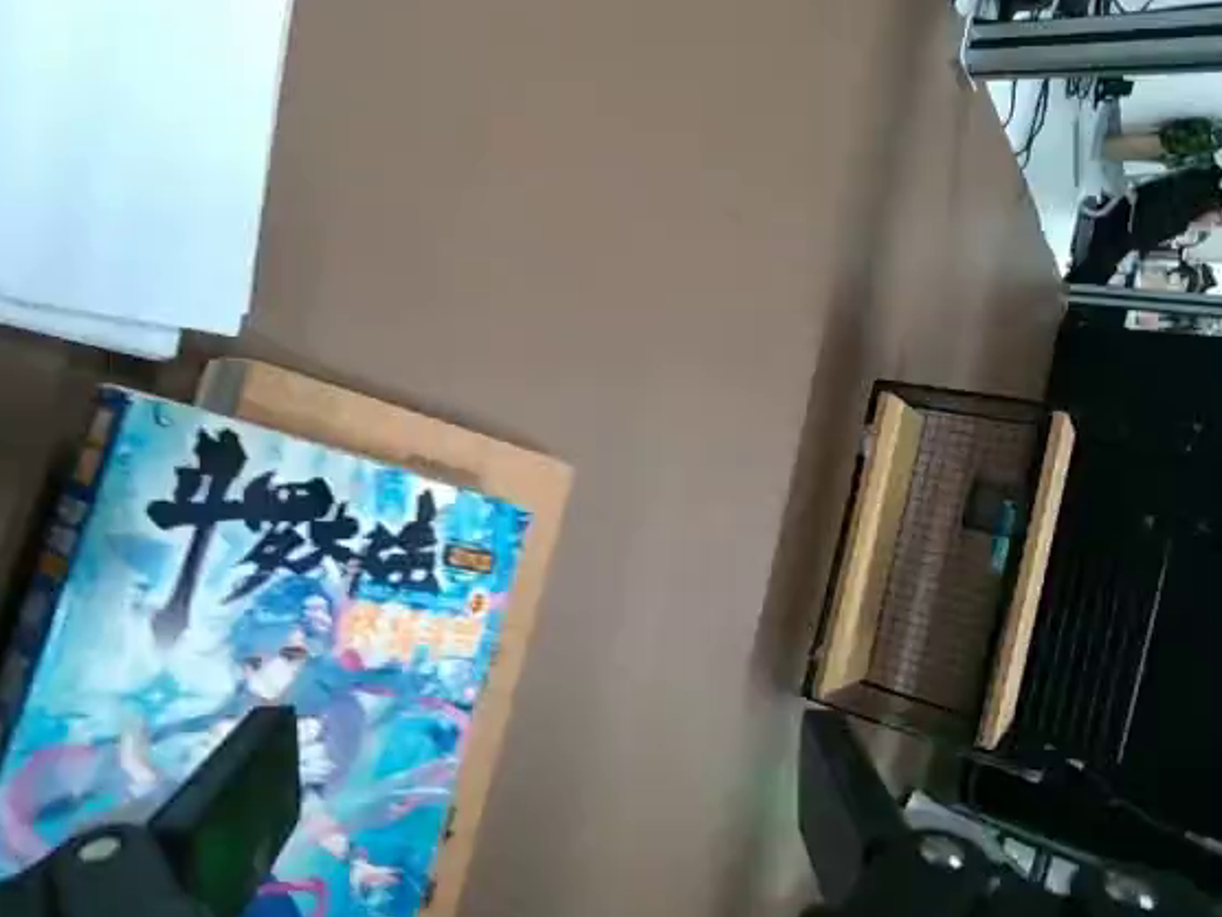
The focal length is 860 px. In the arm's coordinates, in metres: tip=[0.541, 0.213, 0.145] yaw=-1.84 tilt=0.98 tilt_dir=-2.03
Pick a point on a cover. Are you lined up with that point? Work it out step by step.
Cover: pixel (253, 632)
Going straight down, the gripper lands at: (223, 579)
Offset right in the image ≈ 0.006 m
Offset up in the image ≈ -0.018 m
Image right, in the arm's axes = (cos(yaw), sin(yaw)) = (cos(-1.84), sin(-1.84)) = (-0.266, -0.964)
Image up, in the arm's axes = (-sin(yaw), cos(yaw)) = (0.964, -0.266)
Move = offset right × image right + offset up × image up = 0.006 × (-0.266, -0.964) + (-0.018) × (0.964, -0.266) = (-0.019, -0.001) m
Goal = tip + move = (0.541, 0.213) + (-0.019, -0.001) = (0.522, 0.212) m
Length of the move = √((-0.019)² + (-0.001)²) = 0.019 m
Lined up (within 0.02 m)? 0.019 < 0.02, so yes
